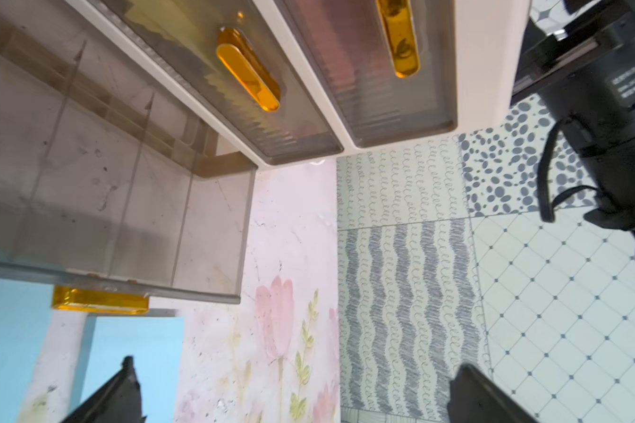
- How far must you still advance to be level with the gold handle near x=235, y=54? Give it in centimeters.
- around 10.9 centimeters
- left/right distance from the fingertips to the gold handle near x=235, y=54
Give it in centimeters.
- left 3.0 centimeters
